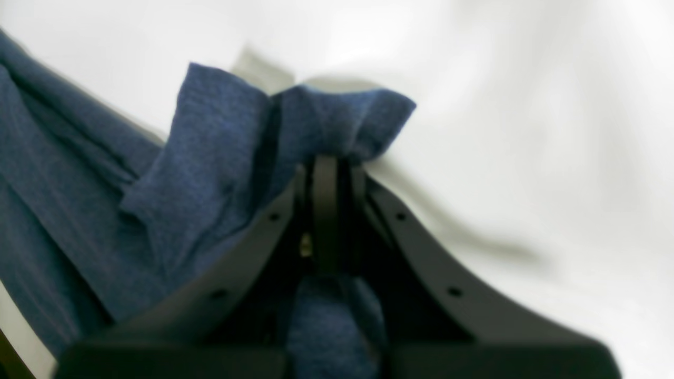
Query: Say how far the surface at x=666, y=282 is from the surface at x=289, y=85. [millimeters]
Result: 179
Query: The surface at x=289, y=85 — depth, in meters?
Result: 0.146
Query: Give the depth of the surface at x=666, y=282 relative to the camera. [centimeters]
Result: 10.9
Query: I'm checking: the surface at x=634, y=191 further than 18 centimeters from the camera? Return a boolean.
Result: false
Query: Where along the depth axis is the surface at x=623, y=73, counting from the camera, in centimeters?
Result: 10.9
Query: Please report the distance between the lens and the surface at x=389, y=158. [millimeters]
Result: 134
